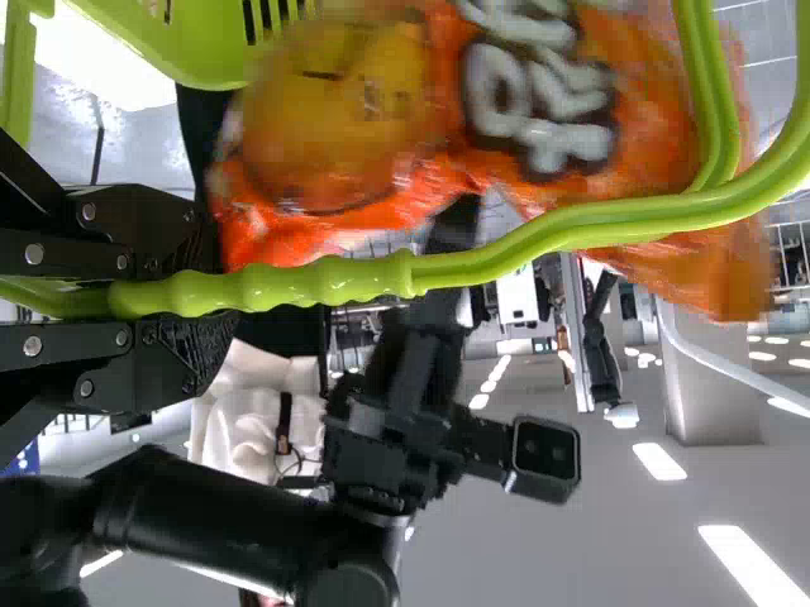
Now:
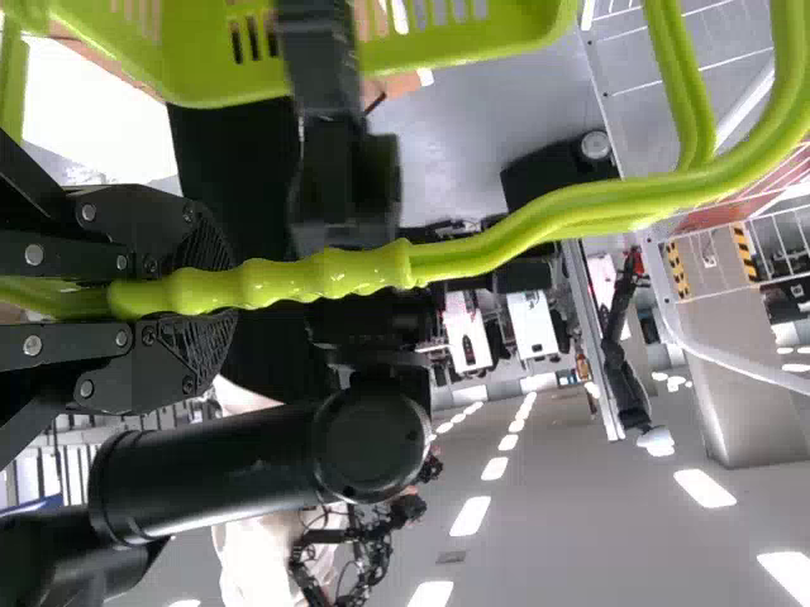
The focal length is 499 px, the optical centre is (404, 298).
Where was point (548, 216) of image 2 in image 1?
moved
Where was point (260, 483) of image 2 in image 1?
moved
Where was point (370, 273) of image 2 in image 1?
moved
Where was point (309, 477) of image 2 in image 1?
moved
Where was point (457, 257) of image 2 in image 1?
moved
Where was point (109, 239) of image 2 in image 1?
on the gripper
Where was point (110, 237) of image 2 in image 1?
on the gripper
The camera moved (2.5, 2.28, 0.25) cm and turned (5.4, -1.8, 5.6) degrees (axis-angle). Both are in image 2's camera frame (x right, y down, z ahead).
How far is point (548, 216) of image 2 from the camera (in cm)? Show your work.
Same point in image 1: it moved, so can't triangulate
Depth by eye ≈ 15.5 cm
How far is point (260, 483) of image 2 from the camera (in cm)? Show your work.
Same point in image 1: it moved, so can't triangulate
Depth by eye ≈ 33.1 cm
